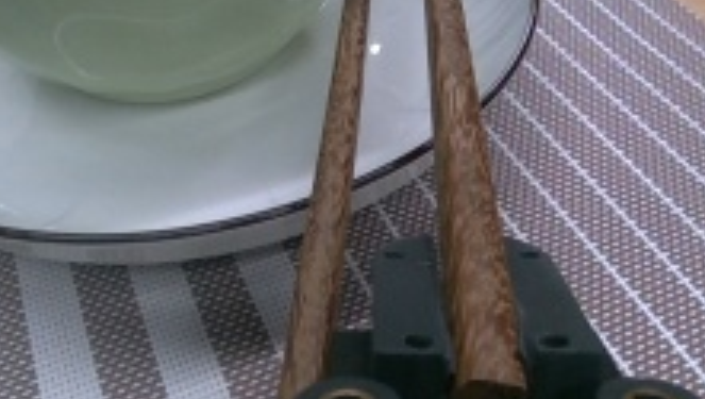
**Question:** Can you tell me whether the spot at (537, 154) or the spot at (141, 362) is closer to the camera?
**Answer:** the spot at (141, 362)

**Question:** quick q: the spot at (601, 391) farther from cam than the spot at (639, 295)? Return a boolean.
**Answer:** false

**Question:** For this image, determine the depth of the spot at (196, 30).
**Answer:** 0.155 m

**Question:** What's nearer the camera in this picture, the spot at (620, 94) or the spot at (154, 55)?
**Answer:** the spot at (154, 55)

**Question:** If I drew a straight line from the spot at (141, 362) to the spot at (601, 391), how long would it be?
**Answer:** 0.098 m

